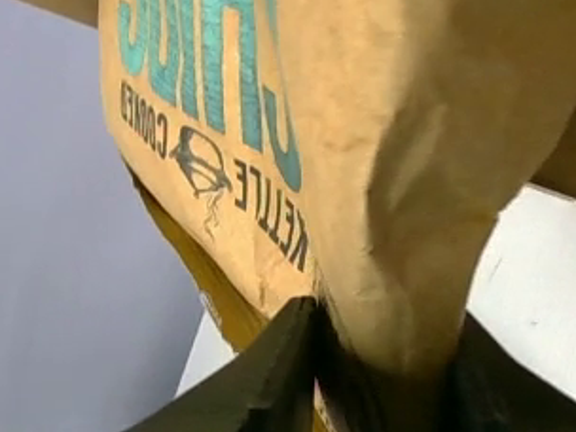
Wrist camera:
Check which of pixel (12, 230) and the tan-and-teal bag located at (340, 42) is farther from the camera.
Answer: Pixel (12, 230).
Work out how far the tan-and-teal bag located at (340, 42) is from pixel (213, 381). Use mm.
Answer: I'd say 51 mm.
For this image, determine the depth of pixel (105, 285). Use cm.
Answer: Close to 74.0 cm.
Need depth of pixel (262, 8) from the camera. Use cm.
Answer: I'd estimate 13.5 cm.
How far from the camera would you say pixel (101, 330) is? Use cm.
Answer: About 75.3 cm.
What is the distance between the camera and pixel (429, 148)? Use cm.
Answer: 9.9 cm, roughly.
